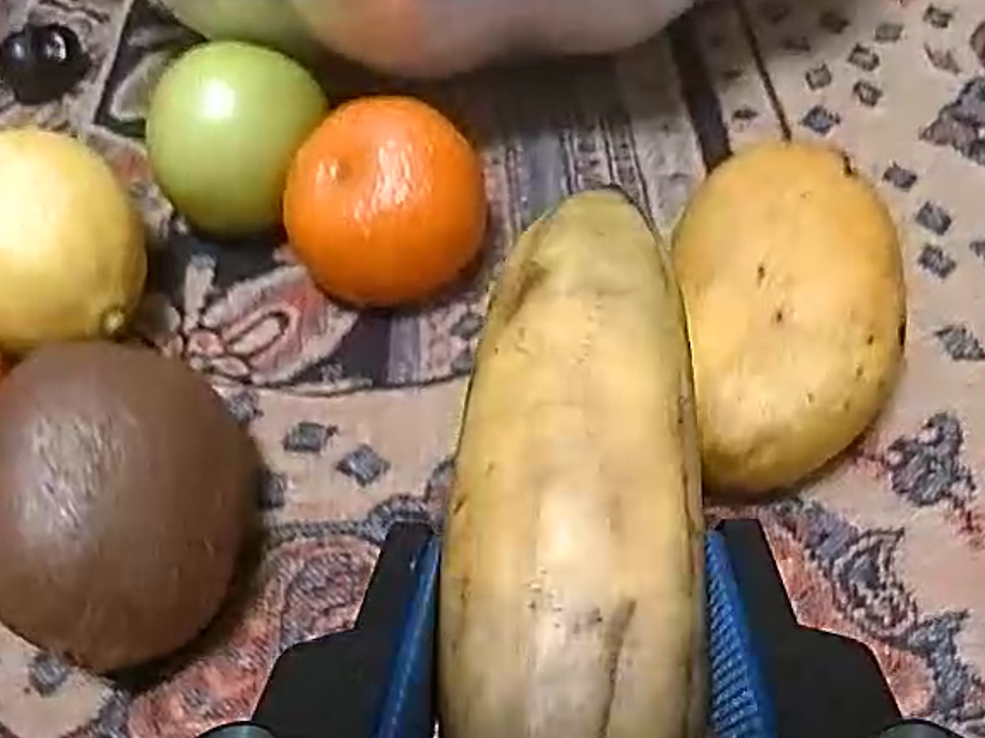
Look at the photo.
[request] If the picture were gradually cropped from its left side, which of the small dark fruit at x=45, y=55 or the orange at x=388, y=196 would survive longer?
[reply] The orange.
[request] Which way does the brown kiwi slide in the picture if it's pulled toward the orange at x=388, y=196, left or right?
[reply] Right.
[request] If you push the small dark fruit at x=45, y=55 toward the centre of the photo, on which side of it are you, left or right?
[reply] Left.
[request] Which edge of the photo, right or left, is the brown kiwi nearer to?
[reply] Left.
